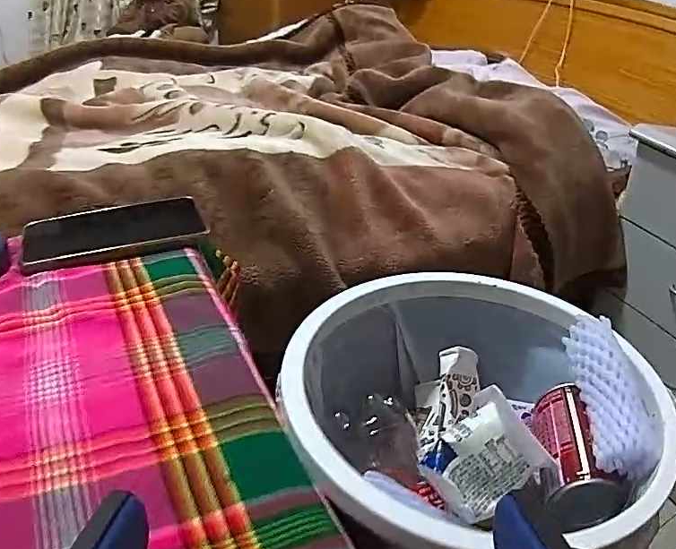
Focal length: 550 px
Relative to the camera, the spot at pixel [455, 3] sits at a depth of 162.2 centimetres.
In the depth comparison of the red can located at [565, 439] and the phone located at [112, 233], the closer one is the red can.
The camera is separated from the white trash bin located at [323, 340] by 34.0 centimetres.
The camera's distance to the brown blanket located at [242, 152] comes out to 71.1 centimetres.
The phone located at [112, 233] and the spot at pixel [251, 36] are 194.9 centimetres apart.
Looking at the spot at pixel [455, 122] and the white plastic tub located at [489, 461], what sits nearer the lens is the white plastic tub located at [489, 461].
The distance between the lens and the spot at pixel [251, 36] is 211.3 centimetres.
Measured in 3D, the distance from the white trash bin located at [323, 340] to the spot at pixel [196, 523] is 15.2 centimetres.
